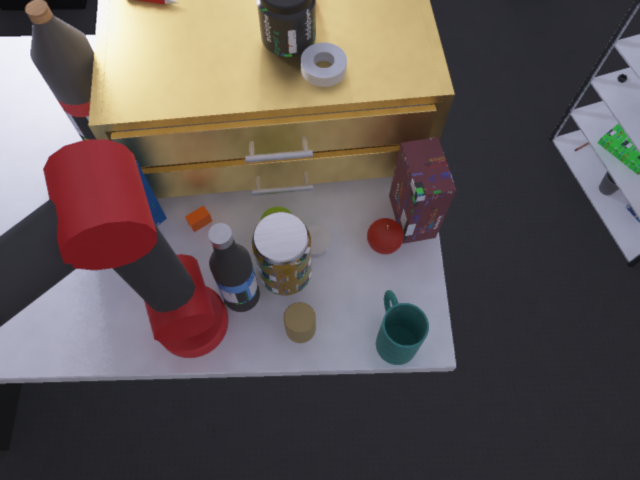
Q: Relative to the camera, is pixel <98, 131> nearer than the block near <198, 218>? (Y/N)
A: Y.
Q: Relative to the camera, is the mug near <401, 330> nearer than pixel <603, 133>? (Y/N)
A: Y.
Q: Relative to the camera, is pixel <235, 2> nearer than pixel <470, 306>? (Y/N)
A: Y.
